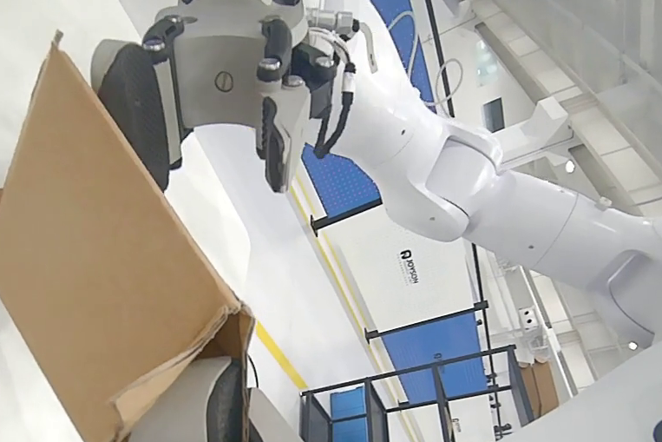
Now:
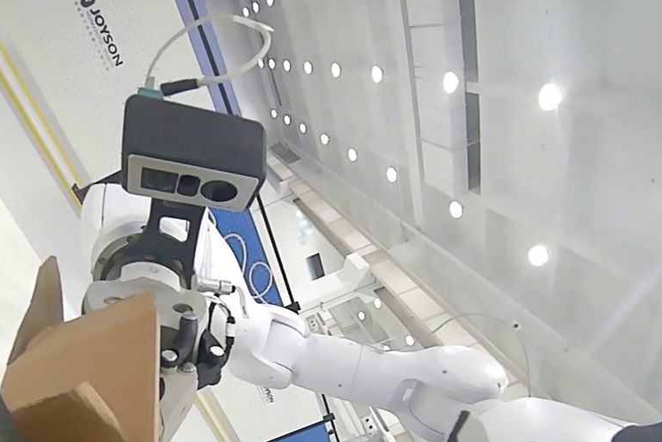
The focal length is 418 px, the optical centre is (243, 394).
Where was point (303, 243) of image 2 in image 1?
[481, 85]
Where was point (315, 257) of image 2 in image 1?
[495, 103]
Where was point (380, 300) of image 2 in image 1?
[574, 163]
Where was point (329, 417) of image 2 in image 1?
[481, 305]
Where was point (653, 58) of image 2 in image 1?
out of view
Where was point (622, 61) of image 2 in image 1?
out of view
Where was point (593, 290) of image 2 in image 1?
out of view
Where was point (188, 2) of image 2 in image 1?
out of view
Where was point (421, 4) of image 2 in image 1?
out of view
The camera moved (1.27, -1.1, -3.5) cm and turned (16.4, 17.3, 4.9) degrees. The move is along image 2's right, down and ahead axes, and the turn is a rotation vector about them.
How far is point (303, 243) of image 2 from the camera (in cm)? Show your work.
Same point in image 1: (481, 85)
Lens distortion: too large to triangulate
Depth by eye ~ 596.0 cm
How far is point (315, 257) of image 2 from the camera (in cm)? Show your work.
Same point in image 1: (495, 103)
Lens distortion: too large to triangulate
Depth by eye ~ 599.5 cm
